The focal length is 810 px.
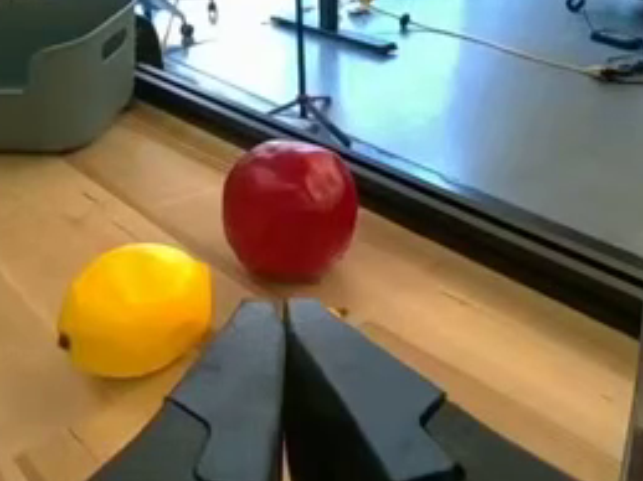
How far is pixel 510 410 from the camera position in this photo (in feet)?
1.05

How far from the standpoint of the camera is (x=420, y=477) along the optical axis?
64 millimetres

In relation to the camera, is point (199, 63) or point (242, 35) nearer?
point (199, 63)

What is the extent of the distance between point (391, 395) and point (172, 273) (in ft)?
0.84

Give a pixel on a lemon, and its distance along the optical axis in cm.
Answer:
(137, 308), 31.2 cm

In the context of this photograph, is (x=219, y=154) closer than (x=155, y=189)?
No

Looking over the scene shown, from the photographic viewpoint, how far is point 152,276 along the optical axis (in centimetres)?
32.0

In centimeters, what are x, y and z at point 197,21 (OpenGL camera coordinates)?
(-60.3, 106.3, -378.8)

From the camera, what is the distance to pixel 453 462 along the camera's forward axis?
0.217 ft

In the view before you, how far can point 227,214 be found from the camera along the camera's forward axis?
0.39 meters

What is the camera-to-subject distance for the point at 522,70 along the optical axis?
3.20 metres

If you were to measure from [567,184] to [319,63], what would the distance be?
4.386ft

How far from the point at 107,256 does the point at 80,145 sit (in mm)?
242

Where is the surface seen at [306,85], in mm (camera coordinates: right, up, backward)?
(-65, 610, -3140)

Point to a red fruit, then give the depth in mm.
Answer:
[294,209], 369 mm

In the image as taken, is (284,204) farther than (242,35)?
No

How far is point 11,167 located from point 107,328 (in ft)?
0.85

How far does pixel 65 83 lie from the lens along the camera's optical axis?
0.50 metres

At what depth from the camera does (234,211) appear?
0.39 meters
